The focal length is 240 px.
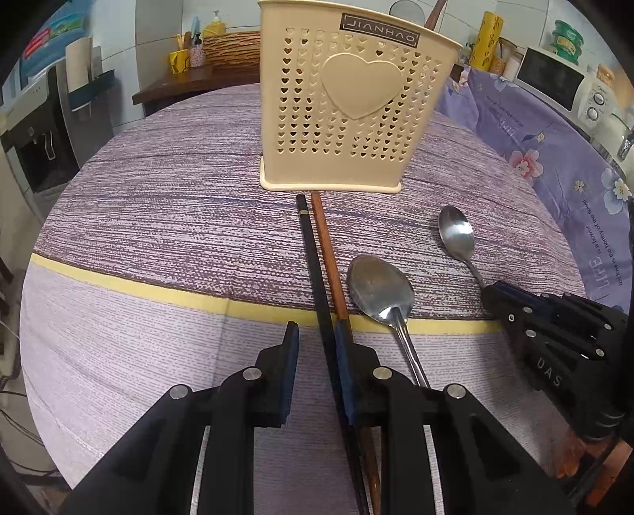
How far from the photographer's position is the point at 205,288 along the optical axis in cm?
13.7

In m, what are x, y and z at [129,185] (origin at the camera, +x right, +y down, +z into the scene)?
(-0.194, -0.083, 0.184)

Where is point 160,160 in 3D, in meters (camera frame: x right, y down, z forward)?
(-0.177, -0.119, 0.212)

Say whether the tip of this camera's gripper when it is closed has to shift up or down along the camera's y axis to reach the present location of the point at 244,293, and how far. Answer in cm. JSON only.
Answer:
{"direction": "up", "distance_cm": 1.9}

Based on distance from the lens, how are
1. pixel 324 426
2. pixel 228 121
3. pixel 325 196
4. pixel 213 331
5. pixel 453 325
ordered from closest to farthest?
pixel 324 426
pixel 213 331
pixel 453 325
pixel 325 196
pixel 228 121

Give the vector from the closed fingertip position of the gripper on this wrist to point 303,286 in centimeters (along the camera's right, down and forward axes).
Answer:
(-0.9, -2.2, 1.7)

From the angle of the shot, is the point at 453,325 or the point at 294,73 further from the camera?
the point at 453,325

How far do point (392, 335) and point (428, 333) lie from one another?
0.025 meters

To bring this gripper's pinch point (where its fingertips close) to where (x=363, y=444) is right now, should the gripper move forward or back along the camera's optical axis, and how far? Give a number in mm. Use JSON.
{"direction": "back", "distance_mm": 33}

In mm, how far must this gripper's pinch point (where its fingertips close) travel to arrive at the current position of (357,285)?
37

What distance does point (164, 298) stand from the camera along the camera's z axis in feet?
0.423

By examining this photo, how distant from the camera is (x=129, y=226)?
156mm

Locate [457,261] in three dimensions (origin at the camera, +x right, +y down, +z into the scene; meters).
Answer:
(0.114, -0.004, 0.177)

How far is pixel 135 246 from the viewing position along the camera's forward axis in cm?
14.7

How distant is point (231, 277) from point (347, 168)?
12.6 centimetres

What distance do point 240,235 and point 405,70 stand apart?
0.541ft

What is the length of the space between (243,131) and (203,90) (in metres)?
0.501

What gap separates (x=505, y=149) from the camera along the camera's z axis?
1.922 ft

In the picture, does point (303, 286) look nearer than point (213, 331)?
No

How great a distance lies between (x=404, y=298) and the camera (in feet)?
0.434

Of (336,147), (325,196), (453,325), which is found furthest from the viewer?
(325,196)

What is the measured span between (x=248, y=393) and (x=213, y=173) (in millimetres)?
200

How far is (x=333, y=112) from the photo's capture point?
145 millimetres

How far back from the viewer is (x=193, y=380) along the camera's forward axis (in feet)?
0.346

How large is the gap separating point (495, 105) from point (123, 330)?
44.78 inches

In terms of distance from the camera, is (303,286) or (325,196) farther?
(325,196)

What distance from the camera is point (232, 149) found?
0.230 meters
